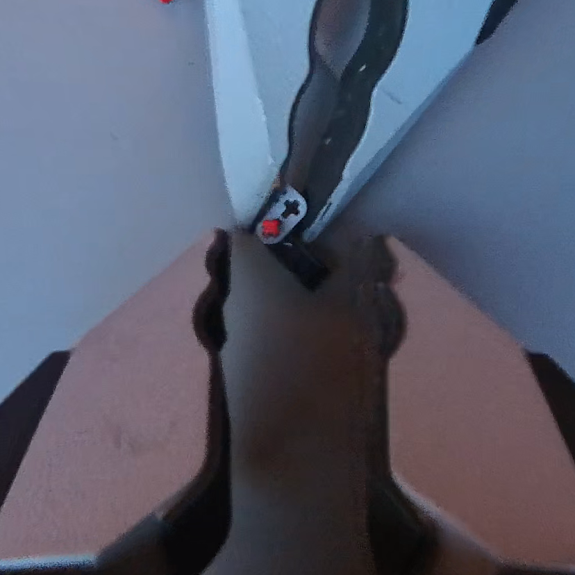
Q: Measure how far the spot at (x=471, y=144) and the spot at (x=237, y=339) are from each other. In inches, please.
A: 4 in
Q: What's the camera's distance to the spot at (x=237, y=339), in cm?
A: 15 cm
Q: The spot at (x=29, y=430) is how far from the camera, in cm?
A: 8 cm
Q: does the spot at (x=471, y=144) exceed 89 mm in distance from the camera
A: yes
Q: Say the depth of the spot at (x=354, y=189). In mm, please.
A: 148 mm
